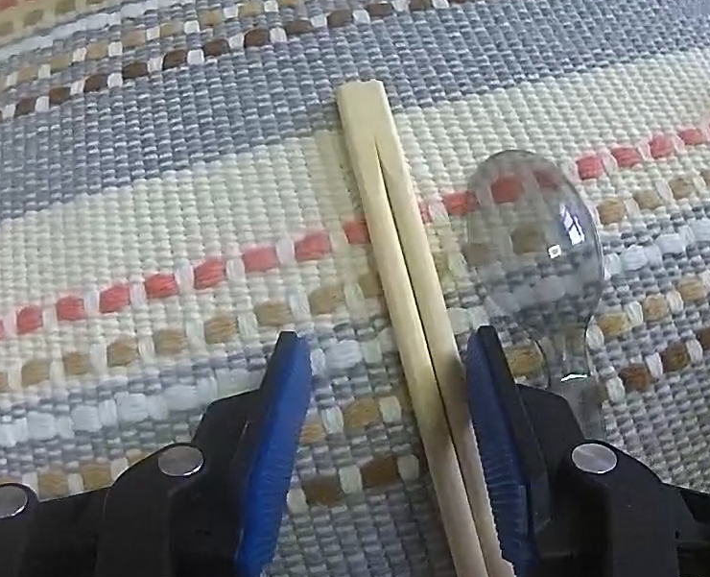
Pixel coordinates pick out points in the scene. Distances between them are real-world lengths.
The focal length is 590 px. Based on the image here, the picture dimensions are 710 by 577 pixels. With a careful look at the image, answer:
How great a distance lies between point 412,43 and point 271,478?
0.426 ft

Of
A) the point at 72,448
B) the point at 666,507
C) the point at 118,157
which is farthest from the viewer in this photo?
the point at 118,157

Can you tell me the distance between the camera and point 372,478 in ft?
0.411

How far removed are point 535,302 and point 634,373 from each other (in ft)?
0.101

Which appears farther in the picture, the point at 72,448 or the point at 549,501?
the point at 72,448

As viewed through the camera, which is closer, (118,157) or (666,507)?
(666,507)

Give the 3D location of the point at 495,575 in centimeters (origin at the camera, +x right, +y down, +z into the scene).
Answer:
(2.9, 6.4, 11.6)

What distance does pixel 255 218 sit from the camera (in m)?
0.145

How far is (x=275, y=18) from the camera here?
16.6 cm

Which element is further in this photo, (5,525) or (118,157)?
(118,157)

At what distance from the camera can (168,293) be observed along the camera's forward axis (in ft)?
0.456

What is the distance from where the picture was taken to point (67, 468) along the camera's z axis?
125mm

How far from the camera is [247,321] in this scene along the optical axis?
0.137 metres

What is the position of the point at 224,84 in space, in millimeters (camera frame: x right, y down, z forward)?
(-38, -58, 159)

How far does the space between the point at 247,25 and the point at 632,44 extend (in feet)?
0.407

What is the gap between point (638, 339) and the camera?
13.4 centimetres

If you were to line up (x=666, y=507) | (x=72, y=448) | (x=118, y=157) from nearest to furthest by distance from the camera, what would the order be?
1. (x=666, y=507)
2. (x=72, y=448)
3. (x=118, y=157)

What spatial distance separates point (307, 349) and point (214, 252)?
3.6cm

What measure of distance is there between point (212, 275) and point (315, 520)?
0.062 metres

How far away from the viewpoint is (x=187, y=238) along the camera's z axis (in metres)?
0.144

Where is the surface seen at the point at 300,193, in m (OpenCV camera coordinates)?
(-0.014, -0.024, 0.147)

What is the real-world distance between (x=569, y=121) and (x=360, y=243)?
7.0 cm

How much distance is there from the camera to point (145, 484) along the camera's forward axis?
7.6 centimetres
